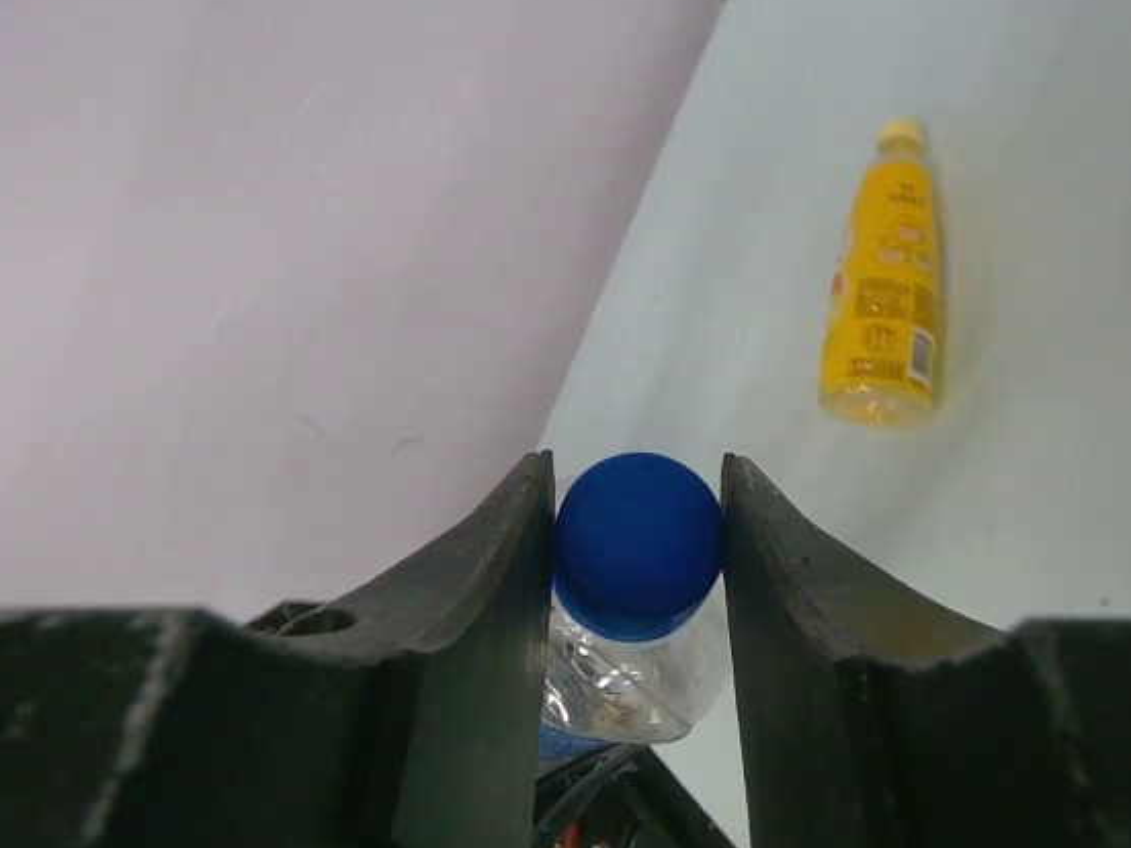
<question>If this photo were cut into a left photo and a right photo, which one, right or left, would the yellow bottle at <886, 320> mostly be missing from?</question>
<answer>left</answer>
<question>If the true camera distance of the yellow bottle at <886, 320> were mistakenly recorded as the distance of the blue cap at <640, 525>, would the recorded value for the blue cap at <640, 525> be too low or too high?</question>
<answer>too high</answer>
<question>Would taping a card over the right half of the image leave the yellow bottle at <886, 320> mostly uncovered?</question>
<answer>no</answer>
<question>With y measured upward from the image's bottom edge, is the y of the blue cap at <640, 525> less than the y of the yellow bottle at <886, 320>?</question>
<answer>yes</answer>
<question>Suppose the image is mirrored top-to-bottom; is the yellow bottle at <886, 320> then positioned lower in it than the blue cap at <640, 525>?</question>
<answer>yes</answer>
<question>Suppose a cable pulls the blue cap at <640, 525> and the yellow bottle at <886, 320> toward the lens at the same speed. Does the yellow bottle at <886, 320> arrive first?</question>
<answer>no</answer>
